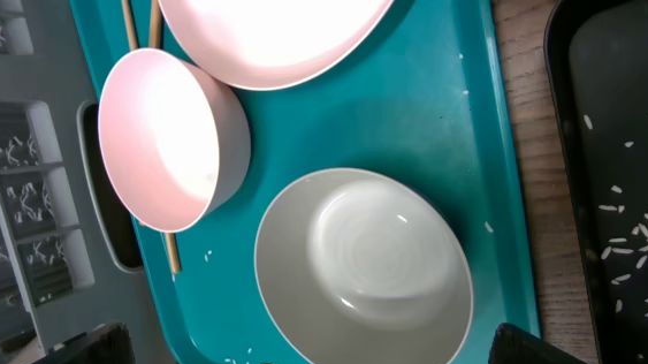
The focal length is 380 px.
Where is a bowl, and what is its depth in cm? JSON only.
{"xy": [363, 268], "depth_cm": 23.4}
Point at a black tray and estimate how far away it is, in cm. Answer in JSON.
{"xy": [624, 82], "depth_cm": 15.6}
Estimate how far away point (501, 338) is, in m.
0.09
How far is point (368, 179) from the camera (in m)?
0.20
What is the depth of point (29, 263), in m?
0.28
